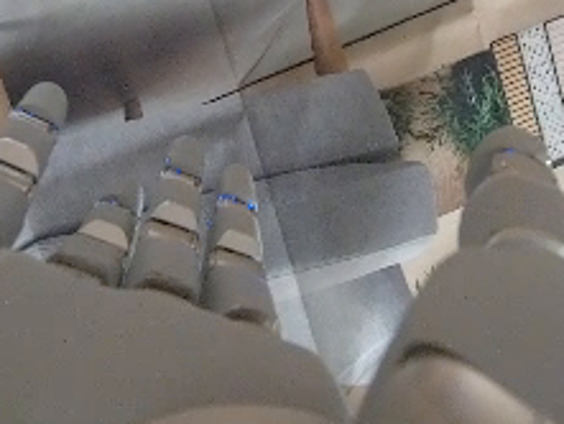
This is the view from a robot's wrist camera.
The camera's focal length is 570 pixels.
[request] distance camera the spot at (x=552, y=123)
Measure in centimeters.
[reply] Around 58.8 cm.
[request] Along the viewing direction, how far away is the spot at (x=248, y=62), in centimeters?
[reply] Around 58.5 cm.
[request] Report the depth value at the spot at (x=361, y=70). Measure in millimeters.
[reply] Estimated at 570 mm.
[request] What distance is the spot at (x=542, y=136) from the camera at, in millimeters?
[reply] Maybe 588 mm.
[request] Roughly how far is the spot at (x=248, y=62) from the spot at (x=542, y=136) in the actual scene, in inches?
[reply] Close to 12.2 in.
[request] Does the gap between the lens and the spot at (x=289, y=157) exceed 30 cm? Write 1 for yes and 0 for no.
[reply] 1
